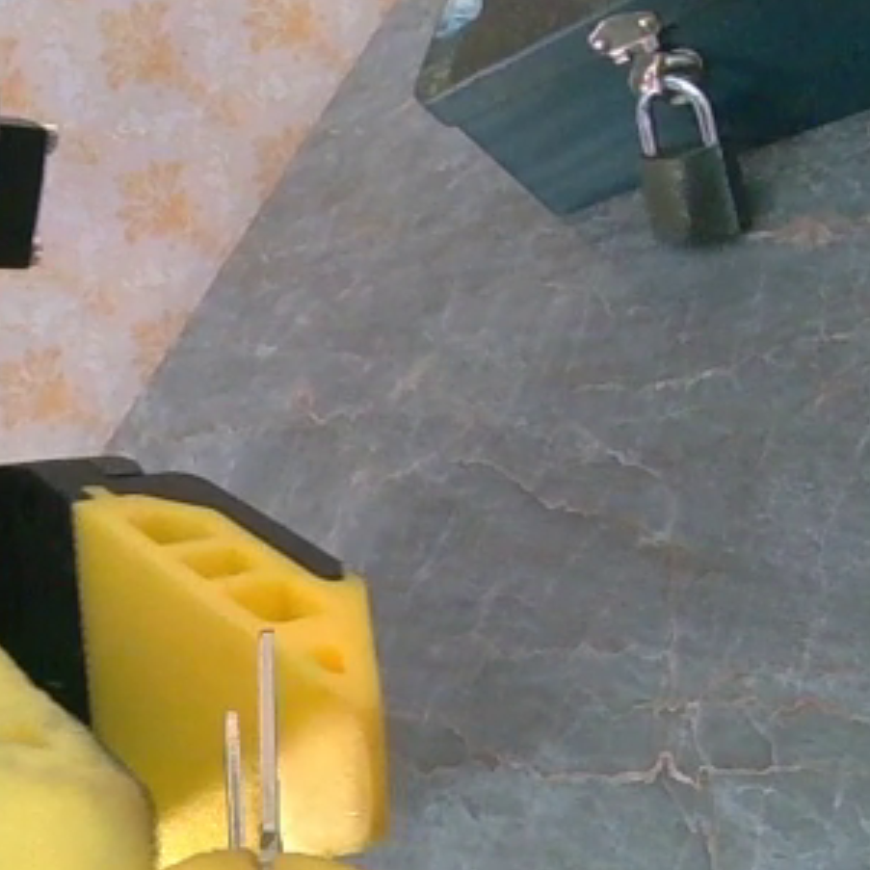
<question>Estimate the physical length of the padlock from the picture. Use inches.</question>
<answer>I make the padlock about 2.0 inches.</answer>
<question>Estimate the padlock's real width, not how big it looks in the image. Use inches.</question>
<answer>About 1.0 inches across.</answer>
